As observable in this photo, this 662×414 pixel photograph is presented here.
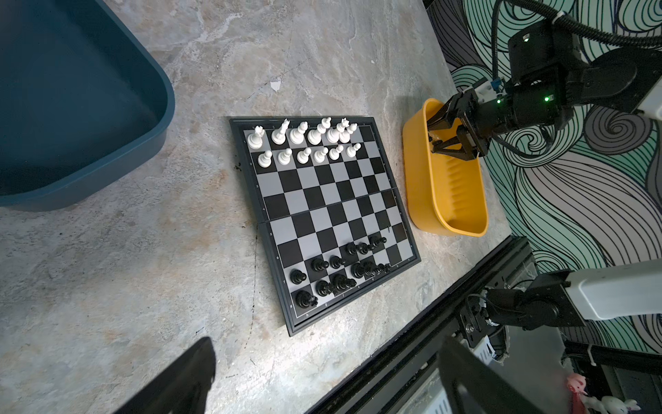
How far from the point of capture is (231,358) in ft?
0.806

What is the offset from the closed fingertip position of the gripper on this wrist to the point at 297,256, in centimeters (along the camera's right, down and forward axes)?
(-3.5, 0.0, 19.2)

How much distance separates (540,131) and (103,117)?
86.5cm

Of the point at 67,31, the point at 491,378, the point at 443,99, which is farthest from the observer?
the point at 443,99

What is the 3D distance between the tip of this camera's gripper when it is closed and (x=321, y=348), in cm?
23.1

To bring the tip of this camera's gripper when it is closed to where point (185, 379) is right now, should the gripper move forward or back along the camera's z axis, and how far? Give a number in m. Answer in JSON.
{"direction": "back", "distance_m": 0.021}

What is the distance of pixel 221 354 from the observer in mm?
242

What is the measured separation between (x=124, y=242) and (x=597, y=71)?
55.0 cm

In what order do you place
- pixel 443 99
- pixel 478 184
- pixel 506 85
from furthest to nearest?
pixel 443 99 > pixel 478 184 > pixel 506 85

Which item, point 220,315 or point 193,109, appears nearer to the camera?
point 220,315

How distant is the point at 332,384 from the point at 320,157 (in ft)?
0.917

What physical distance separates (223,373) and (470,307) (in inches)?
17.13

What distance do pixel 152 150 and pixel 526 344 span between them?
78.1 centimetres

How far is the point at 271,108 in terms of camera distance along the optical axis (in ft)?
1.114

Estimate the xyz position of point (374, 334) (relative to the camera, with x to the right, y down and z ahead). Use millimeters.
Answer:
(72, 167, 340)

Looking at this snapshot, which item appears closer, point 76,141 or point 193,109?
point 76,141

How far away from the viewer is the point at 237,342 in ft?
0.826

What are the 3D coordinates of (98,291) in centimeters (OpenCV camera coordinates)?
(-20.3, 6.5, 20.7)

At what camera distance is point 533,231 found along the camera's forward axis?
65.4 cm

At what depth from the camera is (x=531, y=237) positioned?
2.166 ft

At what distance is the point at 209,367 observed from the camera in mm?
88

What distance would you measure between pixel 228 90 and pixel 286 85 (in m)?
0.092

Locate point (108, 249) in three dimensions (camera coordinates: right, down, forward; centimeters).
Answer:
(-20.3, 3.2, 21.7)

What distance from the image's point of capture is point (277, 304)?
0.922 ft

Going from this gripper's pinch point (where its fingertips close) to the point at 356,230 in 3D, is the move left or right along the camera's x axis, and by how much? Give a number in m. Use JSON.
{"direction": "right", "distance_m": 0.045}

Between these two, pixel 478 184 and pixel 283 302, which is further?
pixel 478 184

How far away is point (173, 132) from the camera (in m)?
0.267
